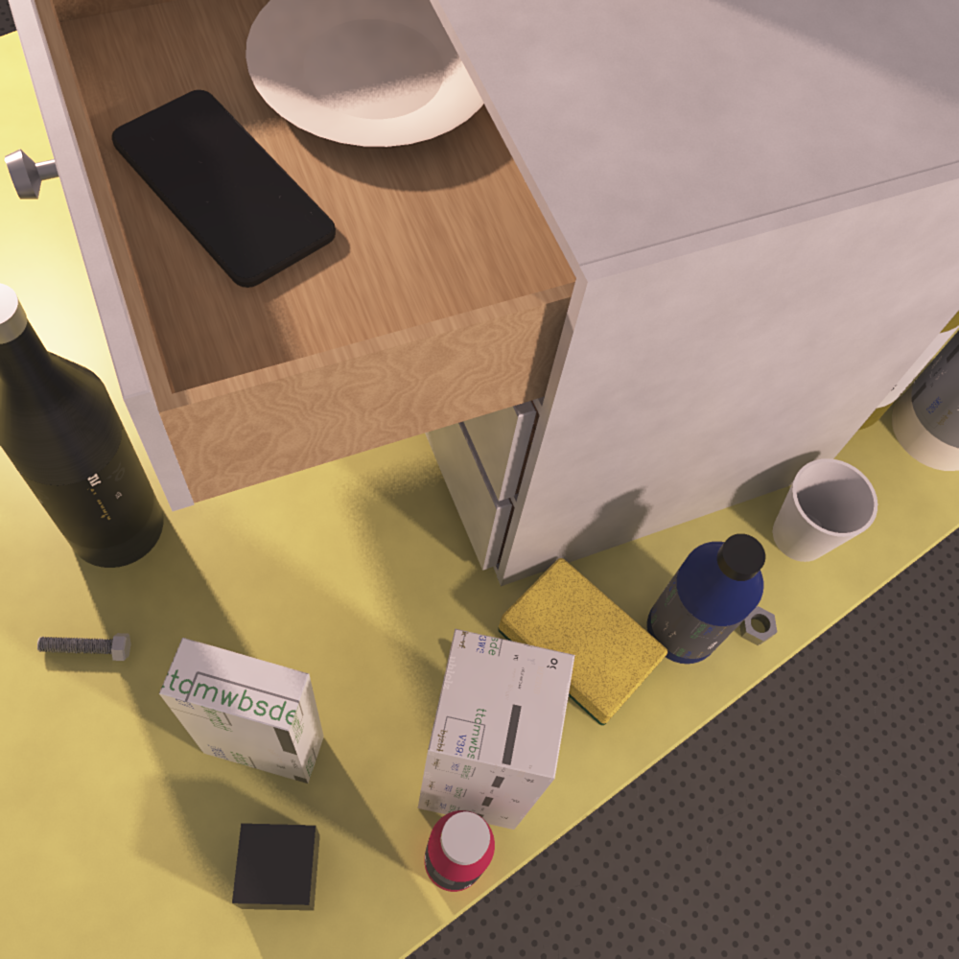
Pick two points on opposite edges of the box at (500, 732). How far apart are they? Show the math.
True size ≈ 7.2 cm
Edges: (436, 718), (559, 745)
Apparent size = sqrt((559 - 436)^2 + (745 - 718)^2) = 126 px
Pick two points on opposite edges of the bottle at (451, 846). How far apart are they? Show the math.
True size ≈ 4.2 cm
Edges: (430, 832), (486, 869)
Apparent size = sqrt((486 - 430)^2 + (869 - 832)^2) = 67 px
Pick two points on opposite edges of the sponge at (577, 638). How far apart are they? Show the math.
True size ≈ 11.2 cm
Edges: (525, 592), (635, 689)
Apparent size = sqrt((635 - 525)^2 + (689 - 592)^2) = 147 px
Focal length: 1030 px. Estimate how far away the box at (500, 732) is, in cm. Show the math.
Distance from the camera = focal length * true size / apparent size = 1030 * 7.2 / 126 = 58.9 cm
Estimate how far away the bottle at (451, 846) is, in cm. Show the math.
Distance from the camera = focal length * true size / apparent size = 1030 * 4.2 / 67 = 64.6 cm
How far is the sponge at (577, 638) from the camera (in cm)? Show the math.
Distance from the camera = focal length * true size / apparent size = 1030 * 11.2 / 147 = 78.5 cm
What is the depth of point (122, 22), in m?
0.712
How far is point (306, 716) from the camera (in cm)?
66.1
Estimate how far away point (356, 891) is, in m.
0.731
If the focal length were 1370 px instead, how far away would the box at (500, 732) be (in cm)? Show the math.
Distance from the camera = focal length * true size / apparent size = 1370 * 7.2 / 126 = 78.3 cm
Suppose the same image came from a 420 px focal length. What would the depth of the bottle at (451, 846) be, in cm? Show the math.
Distance from the camera = focal length * true size / apparent size = 420 * 4.2 / 67 = 26.3 cm
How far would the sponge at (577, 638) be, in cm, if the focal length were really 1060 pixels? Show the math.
Distance from the camera = focal length * true size / apparent size = 1060 * 11.2 / 147 = 80.8 cm
